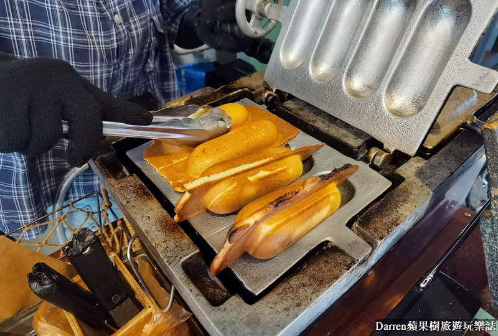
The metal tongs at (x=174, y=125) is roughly 43 mm across.
